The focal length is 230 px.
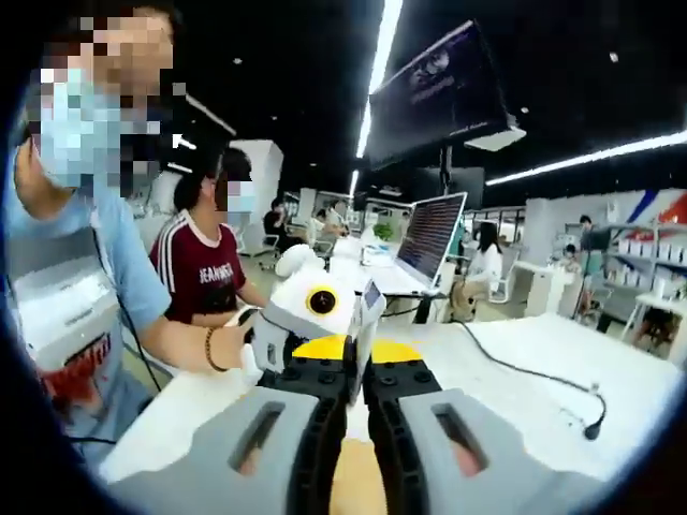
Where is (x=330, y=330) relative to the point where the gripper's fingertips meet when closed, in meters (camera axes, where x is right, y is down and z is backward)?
(-0.032, 0.023, -0.056)

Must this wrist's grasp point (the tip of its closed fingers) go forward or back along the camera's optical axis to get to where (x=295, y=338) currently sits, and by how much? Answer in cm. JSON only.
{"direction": "forward", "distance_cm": 5.5}

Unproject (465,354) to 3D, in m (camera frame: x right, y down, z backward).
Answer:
(0.254, 0.264, -0.425)

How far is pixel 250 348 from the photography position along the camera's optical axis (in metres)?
0.138

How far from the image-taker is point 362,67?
7.244ft

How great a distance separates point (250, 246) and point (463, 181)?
399.7 cm

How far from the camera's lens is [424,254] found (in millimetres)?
614

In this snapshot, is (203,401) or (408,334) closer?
(203,401)

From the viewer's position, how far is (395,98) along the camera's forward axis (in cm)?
71.6

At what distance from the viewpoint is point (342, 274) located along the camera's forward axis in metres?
0.599

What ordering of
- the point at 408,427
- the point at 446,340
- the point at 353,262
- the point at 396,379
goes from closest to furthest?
1. the point at 408,427
2. the point at 396,379
3. the point at 446,340
4. the point at 353,262

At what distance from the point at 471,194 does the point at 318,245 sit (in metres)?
2.693

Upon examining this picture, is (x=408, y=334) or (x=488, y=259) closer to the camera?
(x=408, y=334)

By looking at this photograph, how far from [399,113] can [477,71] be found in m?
0.347

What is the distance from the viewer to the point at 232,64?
206.1 centimetres

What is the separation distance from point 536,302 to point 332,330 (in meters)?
3.427

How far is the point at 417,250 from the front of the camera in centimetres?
67.4

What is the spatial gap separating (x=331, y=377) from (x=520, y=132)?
11.718ft

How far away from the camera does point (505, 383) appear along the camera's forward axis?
29.4cm

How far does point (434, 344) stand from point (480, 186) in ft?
5.762

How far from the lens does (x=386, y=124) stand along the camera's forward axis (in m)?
0.783

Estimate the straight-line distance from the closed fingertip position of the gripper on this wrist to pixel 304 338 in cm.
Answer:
8.6

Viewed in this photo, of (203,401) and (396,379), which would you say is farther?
(203,401)

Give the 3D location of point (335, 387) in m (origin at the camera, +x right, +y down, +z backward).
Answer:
(-0.006, 0.051, -0.066)

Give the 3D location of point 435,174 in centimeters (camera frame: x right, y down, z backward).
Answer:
(77.2, -61.7, -200.0)

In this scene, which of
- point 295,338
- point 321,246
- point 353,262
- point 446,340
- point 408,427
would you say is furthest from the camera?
point 321,246

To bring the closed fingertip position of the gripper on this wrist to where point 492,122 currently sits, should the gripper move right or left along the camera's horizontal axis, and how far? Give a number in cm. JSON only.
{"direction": "right", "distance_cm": 29.7}
